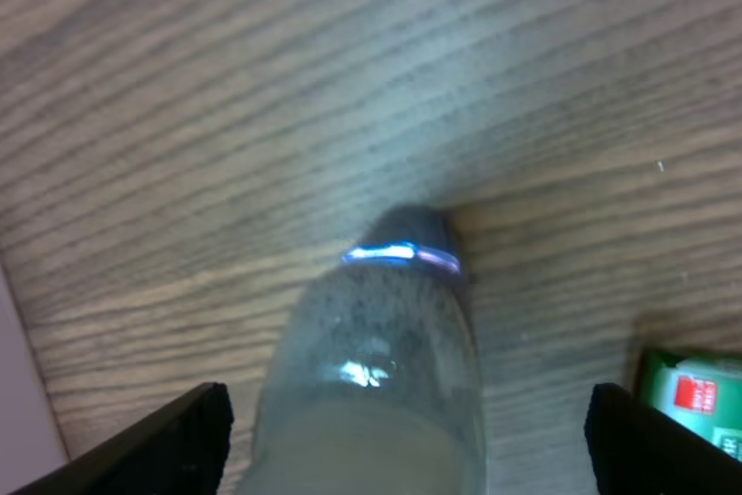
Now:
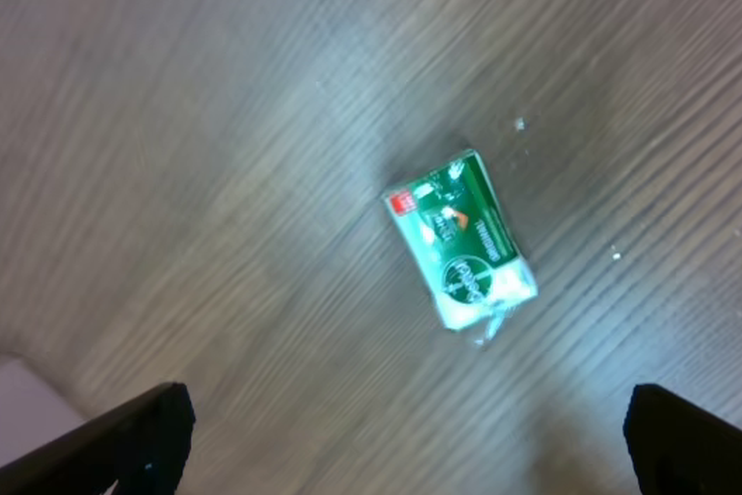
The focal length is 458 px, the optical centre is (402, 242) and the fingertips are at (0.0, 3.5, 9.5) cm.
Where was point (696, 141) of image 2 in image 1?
out of view
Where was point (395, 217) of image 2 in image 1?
[670, 408]
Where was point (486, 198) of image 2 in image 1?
out of view
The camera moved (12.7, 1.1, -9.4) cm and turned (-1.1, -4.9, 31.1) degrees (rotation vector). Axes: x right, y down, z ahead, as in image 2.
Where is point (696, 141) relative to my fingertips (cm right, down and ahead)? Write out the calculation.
In image 1: out of view, so can't triangulate
Depth ≈ 25.4 cm
Right of the camera ≈ 16.5 cm
Down from the camera ≈ -5.7 cm
From the fingertips = (right, down, depth) - fingertips = (16.5, -5.7, 25.4) - (0.0, 3.5, 9.5) = (16.5, -9.2, 15.9) cm
Between the fingers? no
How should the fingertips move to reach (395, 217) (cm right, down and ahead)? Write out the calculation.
In image 1: (670, 408)
Lens distortion: small
Without the rotation = (670, 408) rotated by (1.1, 4.9, -31.1) degrees = (772, 227)
Disparity in x = 772 - 395 = 377 px
Pixels from centre = 772 - 402 = 370 px
Depth = (focal length * move right - pixels from centre * move ahead) / disparity = (458 * 12.7 - 370 * (-9.4)) / 377 = (5816.6 - (-3478)) / 377 = 9294.6 / 377 = 24.7 cm
Right of the camera = (x - centre x) * depth / focal length = (395 - 402) * 24.7 / 458 = -0.4 cm
Down from the camera = (y - centre y) * depth / focal length = (217 - 242) * 24.7 / 458 = -1.3 cm
From the fingertips = (right, down, depth) - fingertips = (-0.4, -1.3, 24.7) - (0.0, 3.5, 9.5) = (-0.4, -4.8, 15.2) cm
Between the fingers? no
